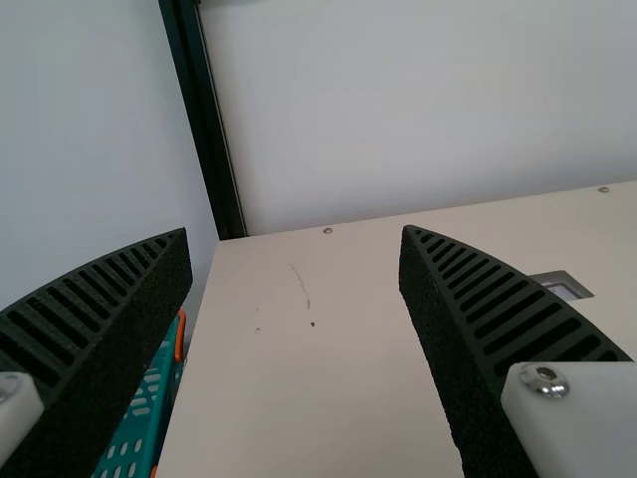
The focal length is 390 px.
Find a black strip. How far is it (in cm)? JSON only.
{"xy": [177, 25], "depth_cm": 46.9}
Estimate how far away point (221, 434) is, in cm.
30.1
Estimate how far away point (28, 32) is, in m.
0.49
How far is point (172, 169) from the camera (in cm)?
58.6
